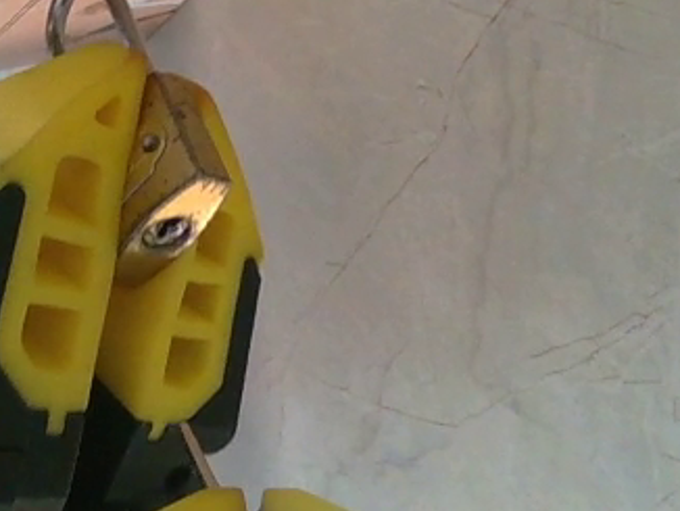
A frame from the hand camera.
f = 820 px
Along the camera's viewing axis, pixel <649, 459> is 161 millimeters out.
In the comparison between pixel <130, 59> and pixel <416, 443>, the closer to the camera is pixel <130, 59>.
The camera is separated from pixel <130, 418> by 141 millimeters.
